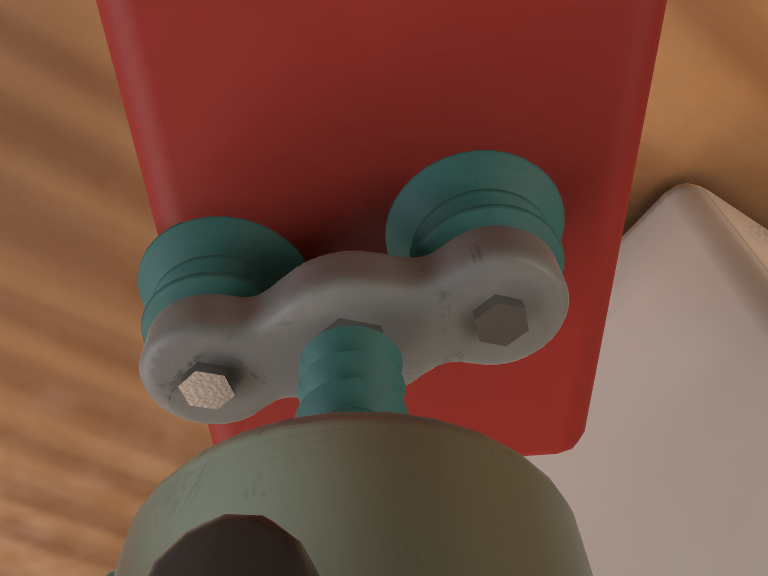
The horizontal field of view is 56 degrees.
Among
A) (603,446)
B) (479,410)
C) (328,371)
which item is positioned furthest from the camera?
(603,446)

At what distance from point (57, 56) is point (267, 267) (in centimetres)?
19.3

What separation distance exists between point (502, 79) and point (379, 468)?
7.4 centimetres

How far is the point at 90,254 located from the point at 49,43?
0.312 feet

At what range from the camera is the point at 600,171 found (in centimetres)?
12.6

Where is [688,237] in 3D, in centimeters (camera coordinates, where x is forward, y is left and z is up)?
(28.0, -11.9, 2.0)

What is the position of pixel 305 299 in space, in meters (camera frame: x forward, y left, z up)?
(0.108, 0.012, -0.002)

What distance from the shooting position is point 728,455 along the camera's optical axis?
22.3 centimetres

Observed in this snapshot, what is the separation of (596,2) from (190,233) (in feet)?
0.251

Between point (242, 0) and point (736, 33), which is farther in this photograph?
point (736, 33)

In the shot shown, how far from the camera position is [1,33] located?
265 mm

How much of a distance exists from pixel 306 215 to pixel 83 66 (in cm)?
19.1

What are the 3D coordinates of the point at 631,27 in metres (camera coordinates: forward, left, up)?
(0.111, -0.038, 0.040)

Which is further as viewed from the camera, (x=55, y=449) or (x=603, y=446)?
(x=55, y=449)

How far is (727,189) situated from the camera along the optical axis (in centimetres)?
31.4

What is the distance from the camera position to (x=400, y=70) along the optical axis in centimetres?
11.3

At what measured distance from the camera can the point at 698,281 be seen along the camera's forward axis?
0.265 m

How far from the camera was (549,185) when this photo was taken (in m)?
0.126

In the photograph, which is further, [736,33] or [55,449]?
[55,449]

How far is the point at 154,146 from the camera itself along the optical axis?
4.69 inches

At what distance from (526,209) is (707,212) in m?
0.199

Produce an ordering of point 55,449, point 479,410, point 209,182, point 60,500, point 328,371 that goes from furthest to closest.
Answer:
point 60,500 > point 55,449 > point 479,410 > point 209,182 > point 328,371

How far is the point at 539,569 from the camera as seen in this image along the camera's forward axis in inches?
2.40
